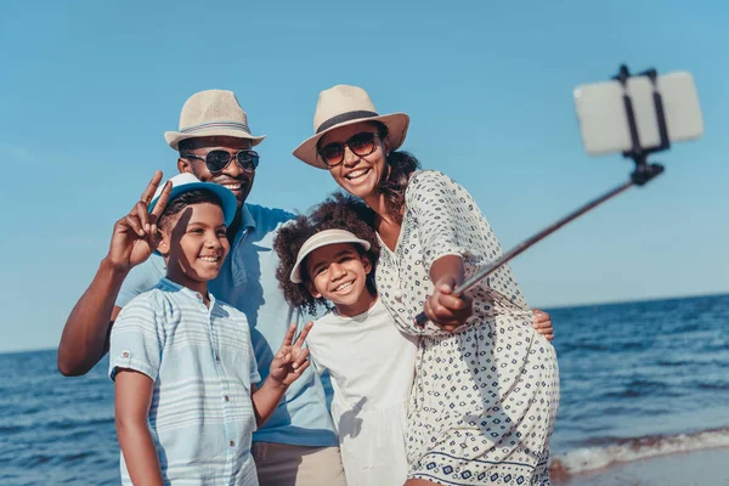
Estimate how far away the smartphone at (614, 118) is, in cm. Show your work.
Opposite edges: (579, 124), (700, 102)
Real size across the view ≈ 30.5 cm
Size in the image = √((700 - 579)² + (124 - 102)²) = 123 px
Focal length ≈ 760 px
Distance from the camera = focal length × real size / size in the image = 760 × 30.5 / 123 = 188.5 cm
